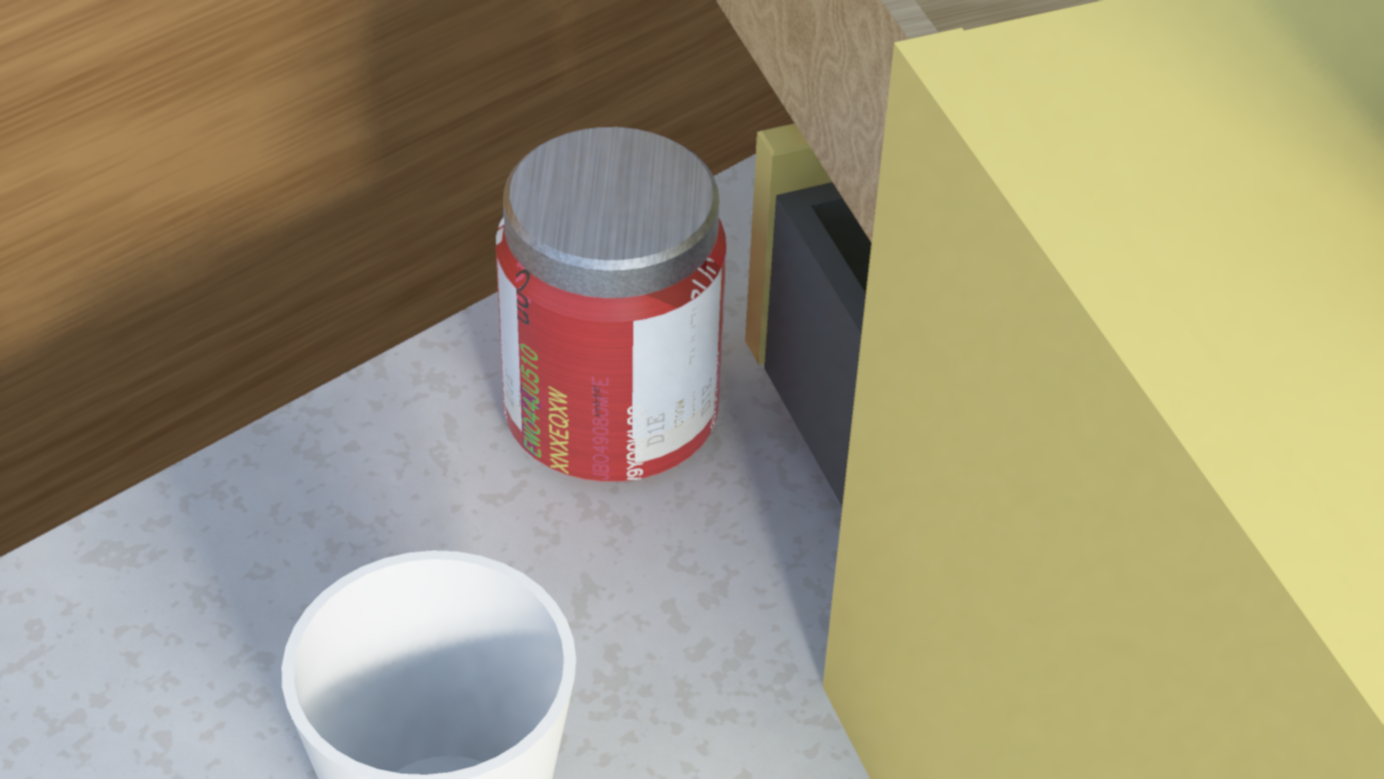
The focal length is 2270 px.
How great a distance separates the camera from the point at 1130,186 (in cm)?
47.0

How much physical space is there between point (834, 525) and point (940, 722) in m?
0.142

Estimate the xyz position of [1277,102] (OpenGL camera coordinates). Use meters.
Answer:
(0.127, 0.062, -0.491)

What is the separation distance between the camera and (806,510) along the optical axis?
2.355ft

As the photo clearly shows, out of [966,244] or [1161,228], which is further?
[966,244]

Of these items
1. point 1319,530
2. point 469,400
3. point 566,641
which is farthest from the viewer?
point 469,400

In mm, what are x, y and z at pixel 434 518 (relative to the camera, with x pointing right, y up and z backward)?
(-81, -40, -712)

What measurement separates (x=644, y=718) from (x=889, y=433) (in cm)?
14.3

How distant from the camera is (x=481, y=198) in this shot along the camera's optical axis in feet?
3.281

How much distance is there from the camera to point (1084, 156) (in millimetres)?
476

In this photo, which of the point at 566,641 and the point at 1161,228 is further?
the point at 566,641

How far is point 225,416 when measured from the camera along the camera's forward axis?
97.1 cm

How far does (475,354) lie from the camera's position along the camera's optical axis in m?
0.763

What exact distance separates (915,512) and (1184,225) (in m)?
0.125

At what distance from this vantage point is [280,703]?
66.1cm

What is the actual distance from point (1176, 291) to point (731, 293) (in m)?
0.349

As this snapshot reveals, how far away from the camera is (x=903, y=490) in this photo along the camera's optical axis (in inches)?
22.23
